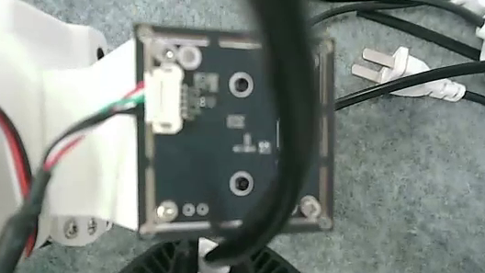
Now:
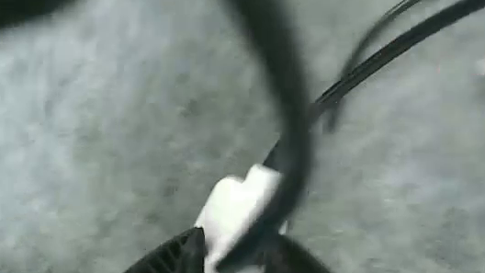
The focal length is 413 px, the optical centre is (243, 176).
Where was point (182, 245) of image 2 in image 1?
on the gripper
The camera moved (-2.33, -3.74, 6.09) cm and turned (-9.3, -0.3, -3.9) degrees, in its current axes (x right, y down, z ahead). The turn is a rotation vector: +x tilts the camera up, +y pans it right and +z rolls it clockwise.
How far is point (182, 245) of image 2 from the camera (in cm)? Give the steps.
In image 1: it moves with the camera, so can't triangulate
Depth by eye ≈ 11.6 cm
